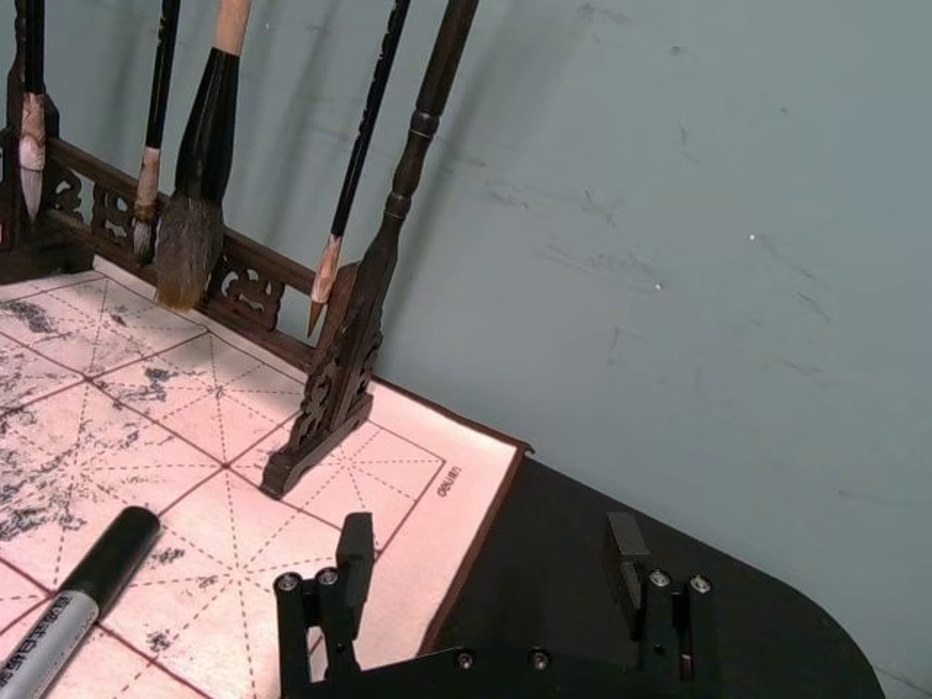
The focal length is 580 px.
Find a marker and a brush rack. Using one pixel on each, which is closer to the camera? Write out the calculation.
Marker: pixel (95, 583), depth: about 22.0 cm
Brush rack: pixel (251, 277), depth: about 33.5 cm
Depths: 22.0 < 33.5
Answer: marker
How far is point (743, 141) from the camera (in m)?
0.334
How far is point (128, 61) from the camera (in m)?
0.426
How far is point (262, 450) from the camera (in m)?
0.335
